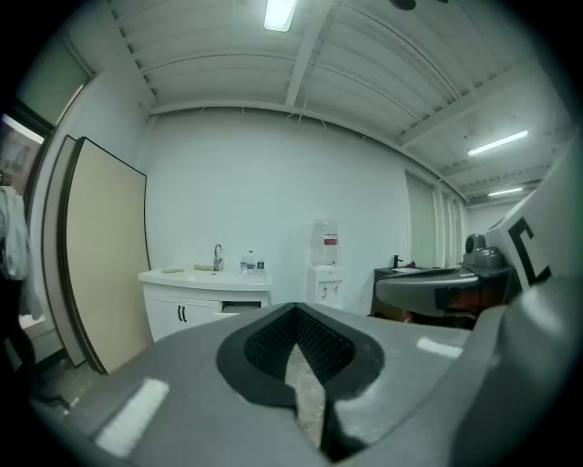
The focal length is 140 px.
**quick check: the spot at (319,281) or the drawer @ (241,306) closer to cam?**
The drawer @ (241,306)

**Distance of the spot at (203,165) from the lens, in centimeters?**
126.6 centimeters

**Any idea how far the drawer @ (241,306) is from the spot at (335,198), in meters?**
1.463 meters

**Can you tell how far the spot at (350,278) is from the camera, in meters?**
1.559 meters

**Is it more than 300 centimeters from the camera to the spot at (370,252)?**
No

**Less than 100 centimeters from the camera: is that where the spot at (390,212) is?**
No

